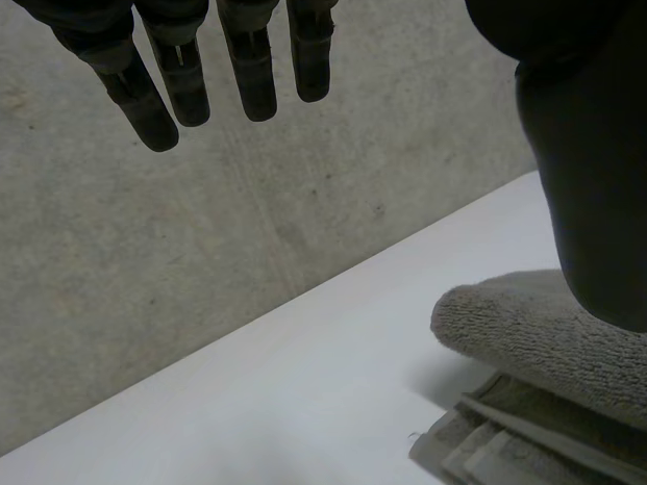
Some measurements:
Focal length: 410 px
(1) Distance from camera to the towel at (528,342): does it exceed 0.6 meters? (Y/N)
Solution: N.
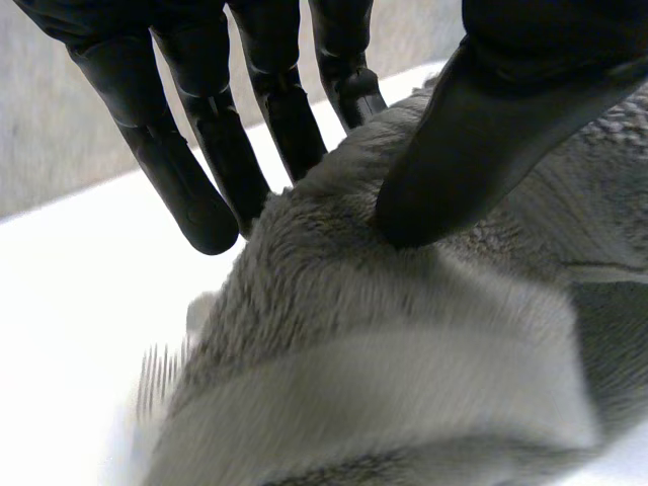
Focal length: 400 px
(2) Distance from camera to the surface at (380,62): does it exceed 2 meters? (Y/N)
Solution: N.
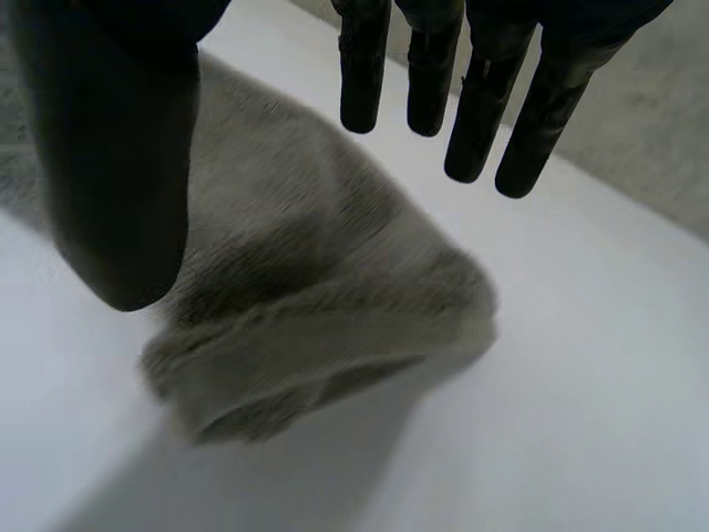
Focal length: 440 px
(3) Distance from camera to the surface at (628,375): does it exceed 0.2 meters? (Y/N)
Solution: Y.
